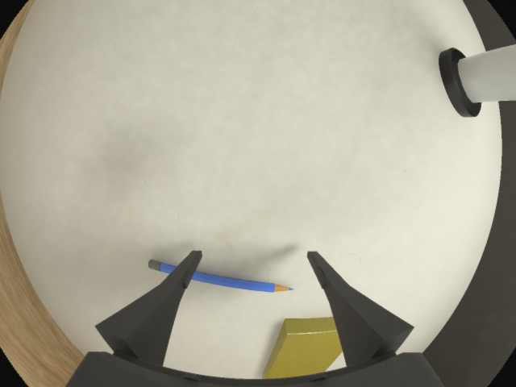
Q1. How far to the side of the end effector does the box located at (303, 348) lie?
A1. Right: 54 mm.

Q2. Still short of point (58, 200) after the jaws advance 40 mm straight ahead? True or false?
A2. False.

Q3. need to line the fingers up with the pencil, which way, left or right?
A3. Left.

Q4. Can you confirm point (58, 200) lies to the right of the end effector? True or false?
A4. False.

